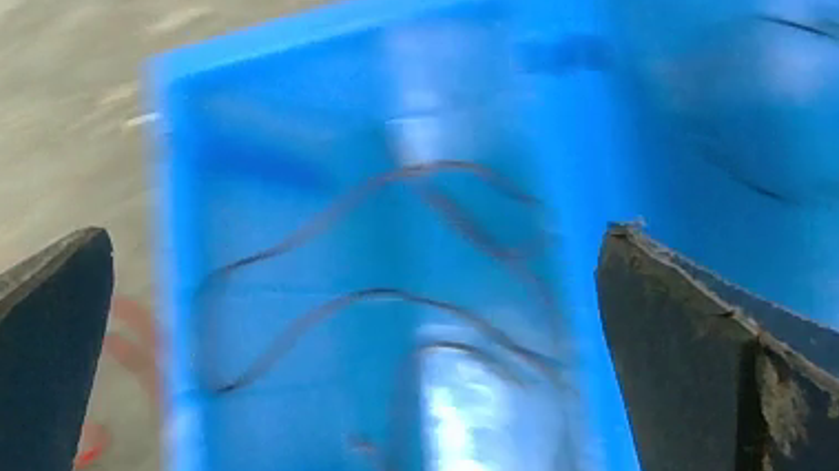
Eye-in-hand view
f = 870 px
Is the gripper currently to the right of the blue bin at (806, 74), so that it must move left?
No
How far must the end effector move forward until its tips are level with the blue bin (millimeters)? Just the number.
141
